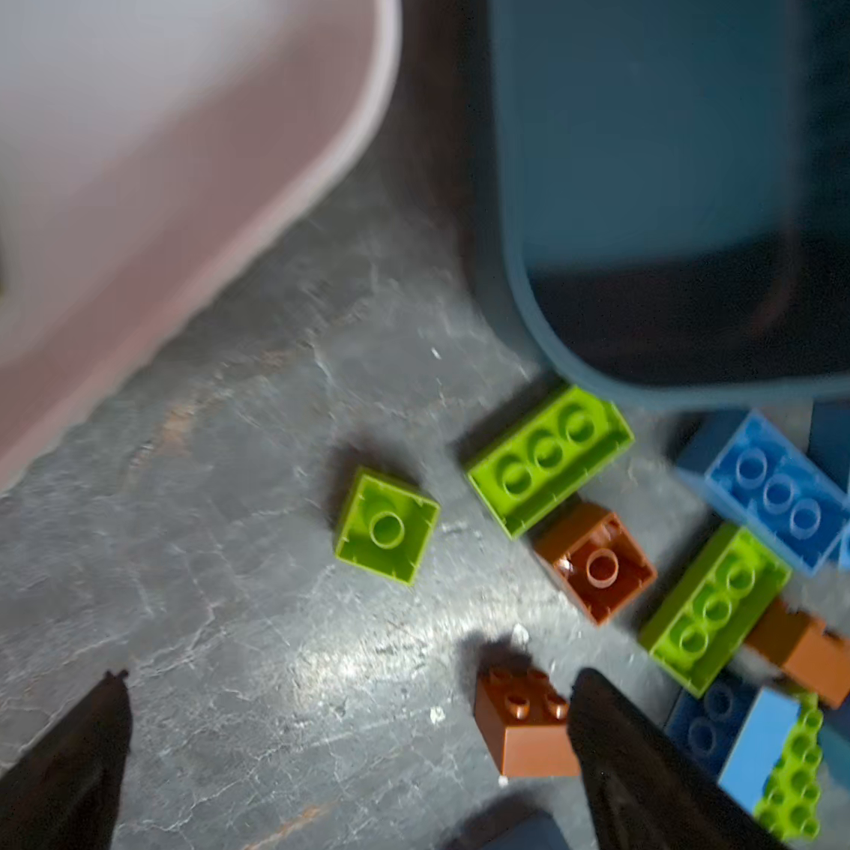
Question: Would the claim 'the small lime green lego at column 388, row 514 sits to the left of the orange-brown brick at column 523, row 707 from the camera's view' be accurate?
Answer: Yes

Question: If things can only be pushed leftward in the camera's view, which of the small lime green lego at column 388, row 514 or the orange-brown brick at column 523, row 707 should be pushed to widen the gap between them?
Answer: The small lime green lego

